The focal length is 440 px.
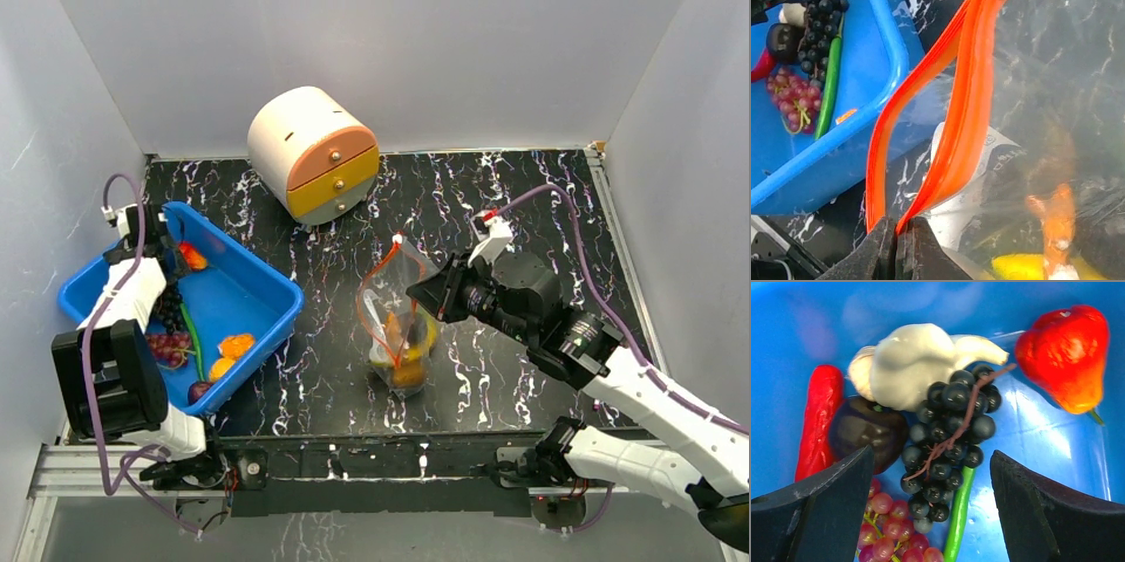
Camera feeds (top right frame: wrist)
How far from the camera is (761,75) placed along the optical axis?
2.160 ft

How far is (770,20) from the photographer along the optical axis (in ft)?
2.330

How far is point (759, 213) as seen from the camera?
49.2 centimetres

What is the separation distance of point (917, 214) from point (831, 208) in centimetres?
44.6

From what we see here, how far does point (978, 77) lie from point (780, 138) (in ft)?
1.771

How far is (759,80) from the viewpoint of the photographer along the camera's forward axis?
66.1 centimetres

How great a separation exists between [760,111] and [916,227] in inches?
22.07

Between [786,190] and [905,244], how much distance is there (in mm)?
376

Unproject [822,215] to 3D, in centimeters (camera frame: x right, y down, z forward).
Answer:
(-15.0, 9.8, 56.1)

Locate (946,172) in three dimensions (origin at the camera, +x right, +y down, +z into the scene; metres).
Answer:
(0.002, 0.009, 0.125)

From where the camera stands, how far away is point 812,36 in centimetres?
62.4

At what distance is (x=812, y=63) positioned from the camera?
2.044 feet

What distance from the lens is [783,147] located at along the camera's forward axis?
0.616 meters

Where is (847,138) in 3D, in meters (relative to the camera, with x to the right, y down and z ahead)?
(-0.082, -0.001, 0.399)

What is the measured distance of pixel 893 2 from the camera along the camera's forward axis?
1.697 ft

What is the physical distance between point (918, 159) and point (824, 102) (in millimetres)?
177

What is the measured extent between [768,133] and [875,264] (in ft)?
1.853

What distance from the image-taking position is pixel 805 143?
0.609 meters
